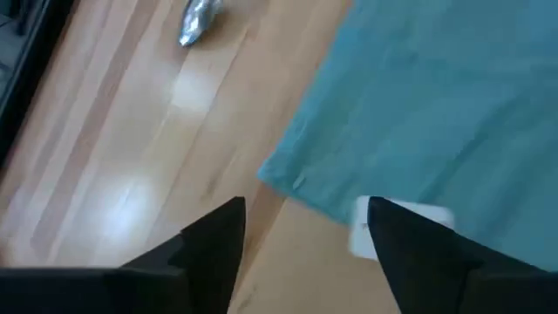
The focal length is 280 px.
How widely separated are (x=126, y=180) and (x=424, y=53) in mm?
255

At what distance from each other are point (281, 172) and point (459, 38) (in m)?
0.135

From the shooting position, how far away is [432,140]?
16.2cm

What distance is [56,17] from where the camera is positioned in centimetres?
32.3

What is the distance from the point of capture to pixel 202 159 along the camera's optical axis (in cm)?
22.4

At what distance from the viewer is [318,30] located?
0.199m

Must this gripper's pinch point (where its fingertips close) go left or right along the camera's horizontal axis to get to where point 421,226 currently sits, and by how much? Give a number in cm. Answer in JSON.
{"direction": "right", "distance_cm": 2.9}

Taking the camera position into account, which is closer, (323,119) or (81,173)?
(323,119)

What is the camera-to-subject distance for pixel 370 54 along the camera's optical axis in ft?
0.599

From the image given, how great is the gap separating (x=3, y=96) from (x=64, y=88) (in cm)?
9.2

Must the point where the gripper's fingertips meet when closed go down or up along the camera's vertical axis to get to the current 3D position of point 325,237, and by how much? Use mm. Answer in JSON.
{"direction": "down", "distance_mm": 30}

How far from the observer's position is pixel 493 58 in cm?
15.6

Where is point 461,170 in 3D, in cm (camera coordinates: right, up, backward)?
(10.0, -0.6, -15.5)

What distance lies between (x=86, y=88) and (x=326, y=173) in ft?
0.887

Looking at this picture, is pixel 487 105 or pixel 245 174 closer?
pixel 487 105

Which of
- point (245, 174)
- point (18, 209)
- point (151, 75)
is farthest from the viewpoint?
point (18, 209)

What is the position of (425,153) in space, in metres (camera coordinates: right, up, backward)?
(0.083, 0.003, -0.163)

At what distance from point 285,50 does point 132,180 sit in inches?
6.87

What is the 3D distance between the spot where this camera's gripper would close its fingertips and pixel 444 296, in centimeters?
5.4

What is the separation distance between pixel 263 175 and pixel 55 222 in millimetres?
242

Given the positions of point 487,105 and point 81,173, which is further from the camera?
point 81,173

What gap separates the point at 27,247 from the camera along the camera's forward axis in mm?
301

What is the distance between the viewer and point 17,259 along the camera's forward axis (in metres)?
0.305

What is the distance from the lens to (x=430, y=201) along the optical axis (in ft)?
0.521

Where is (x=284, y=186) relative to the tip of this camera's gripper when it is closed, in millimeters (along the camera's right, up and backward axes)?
(-8, 1, -85)

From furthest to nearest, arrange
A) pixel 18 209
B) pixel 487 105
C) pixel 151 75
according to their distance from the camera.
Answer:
pixel 18 209 > pixel 151 75 > pixel 487 105

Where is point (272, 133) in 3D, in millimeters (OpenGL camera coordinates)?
(-6, 19, -203)
